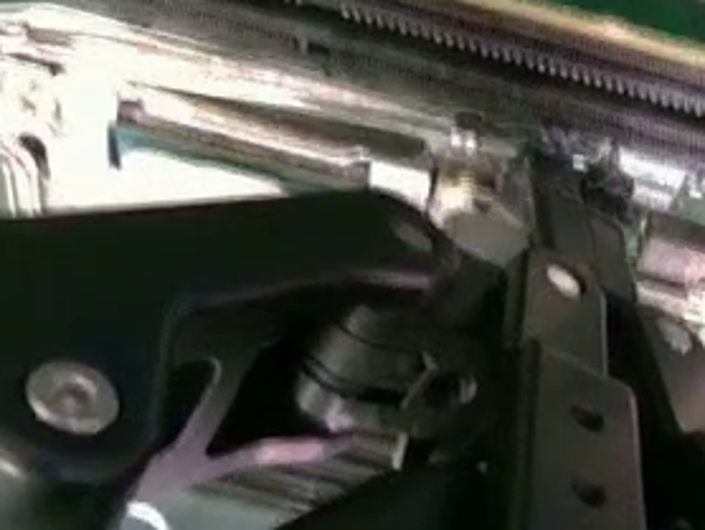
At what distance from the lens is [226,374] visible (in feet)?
0.33

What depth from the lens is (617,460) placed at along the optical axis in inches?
3.31

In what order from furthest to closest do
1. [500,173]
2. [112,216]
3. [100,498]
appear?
[500,173], [112,216], [100,498]

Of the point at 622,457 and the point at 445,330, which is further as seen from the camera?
the point at 445,330

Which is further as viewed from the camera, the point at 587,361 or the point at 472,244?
the point at 472,244

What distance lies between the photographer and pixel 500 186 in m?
0.15

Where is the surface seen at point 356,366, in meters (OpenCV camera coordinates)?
(0.001, 0.011, 0.111)

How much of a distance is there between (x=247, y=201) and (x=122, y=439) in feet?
0.13

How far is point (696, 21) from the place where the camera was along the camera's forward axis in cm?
10.2

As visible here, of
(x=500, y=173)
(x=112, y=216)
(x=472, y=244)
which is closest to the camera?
(x=112, y=216)

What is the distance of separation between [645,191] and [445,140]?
3.2 centimetres

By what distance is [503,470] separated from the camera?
81 mm

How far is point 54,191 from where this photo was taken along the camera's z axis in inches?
6.80

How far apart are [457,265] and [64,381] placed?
0.187 ft

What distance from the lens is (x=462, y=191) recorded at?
0.15 metres

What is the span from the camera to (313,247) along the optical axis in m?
0.10

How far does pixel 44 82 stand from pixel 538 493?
112mm

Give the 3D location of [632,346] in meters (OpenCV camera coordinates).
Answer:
(0.033, 0.010, 0.117)

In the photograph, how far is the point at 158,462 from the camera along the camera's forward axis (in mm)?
93

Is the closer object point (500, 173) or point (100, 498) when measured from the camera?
point (100, 498)

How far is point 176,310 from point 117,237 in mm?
10

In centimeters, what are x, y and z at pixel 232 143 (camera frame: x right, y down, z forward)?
(-1.8, -1.9, 15.9)

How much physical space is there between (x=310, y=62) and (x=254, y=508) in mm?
131
